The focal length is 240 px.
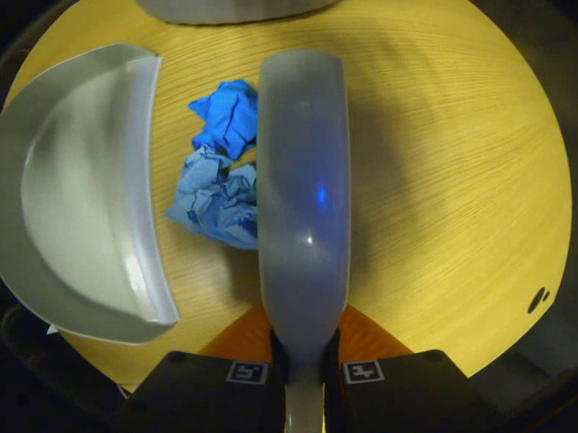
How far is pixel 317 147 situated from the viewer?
0.258 ft

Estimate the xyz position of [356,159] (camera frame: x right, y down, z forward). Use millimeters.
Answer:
(35, -33, 114)

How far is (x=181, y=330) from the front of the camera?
136 mm

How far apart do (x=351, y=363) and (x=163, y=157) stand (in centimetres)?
13.8

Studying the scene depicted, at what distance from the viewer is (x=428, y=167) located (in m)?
0.116

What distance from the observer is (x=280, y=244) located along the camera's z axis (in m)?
0.086

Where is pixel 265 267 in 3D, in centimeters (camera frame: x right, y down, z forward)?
(-1.0, 2.3, 9.2)

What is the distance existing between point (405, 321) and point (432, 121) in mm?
157

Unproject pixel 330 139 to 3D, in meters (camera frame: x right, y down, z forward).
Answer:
(0.015, -0.032, 0.079)

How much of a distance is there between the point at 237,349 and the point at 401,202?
11.8 cm

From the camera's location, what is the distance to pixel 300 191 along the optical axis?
0.265 ft

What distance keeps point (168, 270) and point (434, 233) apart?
0.165m

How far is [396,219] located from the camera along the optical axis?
0.122 meters

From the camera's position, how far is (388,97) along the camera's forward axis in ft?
0.347

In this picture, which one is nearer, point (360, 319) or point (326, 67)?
point (326, 67)

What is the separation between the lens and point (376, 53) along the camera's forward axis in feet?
0.323

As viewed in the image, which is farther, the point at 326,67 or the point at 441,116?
the point at 441,116

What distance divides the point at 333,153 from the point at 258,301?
103 millimetres

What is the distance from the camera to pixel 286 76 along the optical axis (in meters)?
0.076

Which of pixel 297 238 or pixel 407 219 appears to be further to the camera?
pixel 407 219

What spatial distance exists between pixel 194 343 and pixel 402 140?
20.3 cm
